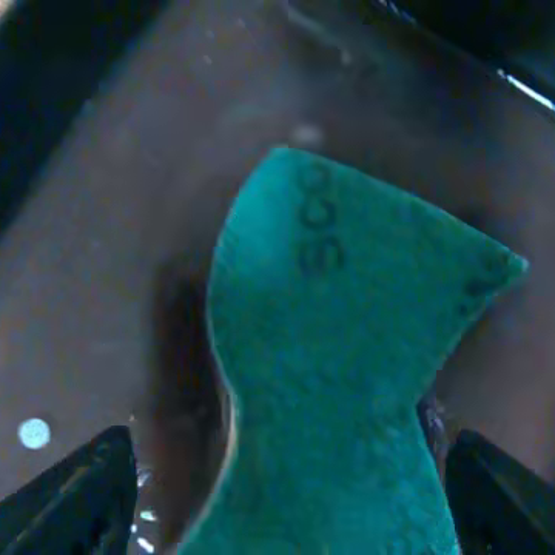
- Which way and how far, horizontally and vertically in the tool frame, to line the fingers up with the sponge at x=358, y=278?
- Right by 1.6 cm and up by 2.2 cm.
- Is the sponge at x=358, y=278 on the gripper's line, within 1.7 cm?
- No.
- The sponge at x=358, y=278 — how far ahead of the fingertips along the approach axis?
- Approx. 3.1 cm.
